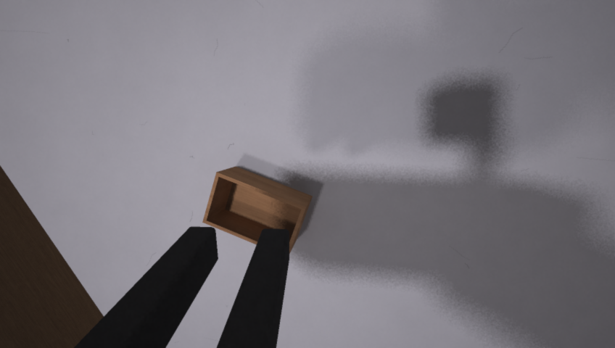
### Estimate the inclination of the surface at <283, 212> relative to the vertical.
around 90 degrees

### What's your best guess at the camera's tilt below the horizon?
around 77 degrees

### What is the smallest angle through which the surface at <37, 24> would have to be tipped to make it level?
around 0 degrees

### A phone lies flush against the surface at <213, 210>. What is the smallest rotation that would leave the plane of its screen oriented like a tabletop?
around 90 degrees

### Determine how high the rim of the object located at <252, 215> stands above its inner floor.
around 28 millimetres

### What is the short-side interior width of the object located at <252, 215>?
around 34 millimetres

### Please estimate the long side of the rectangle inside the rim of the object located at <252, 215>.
around 61 millimetres

